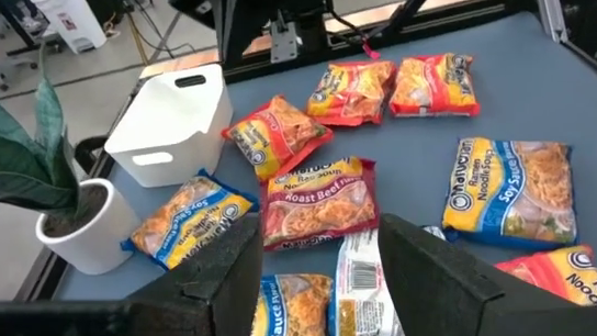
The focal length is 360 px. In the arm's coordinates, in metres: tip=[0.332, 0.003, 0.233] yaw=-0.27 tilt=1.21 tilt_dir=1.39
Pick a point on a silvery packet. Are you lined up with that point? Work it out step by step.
Silvery packet: pixel (358, 295)
Spot straight below the gripper: below the picture
Gap right in the picture ≈ 0.000 m
Gap up in the picture ≈ 0.085 m
Picture right, in the arm's axes = (cos(yaw), sin(yaw)) = (cos(-0.27), sin(-0.27)) = (0.964, -0.267)
Picture up, in the arm's axes = (-sin(yaw), cos(yaw)) = (0.267, 0.964)
Move = gap right * picture right + gap up * picture up = 0.000 * (0.964, -0.267) + 0.085 * (0.267, 0.964) = (0.023, 0.082) m
Goal = tip + move = (0.332, 0.003) + (0.023, 0.082) = (0.355, 0.085) m
Distance to move = sqrt(0.023^2 + 0.082^2) = 0.085 m
Lined up (within 0.02 m)? 0.085 >= 0.02, so no
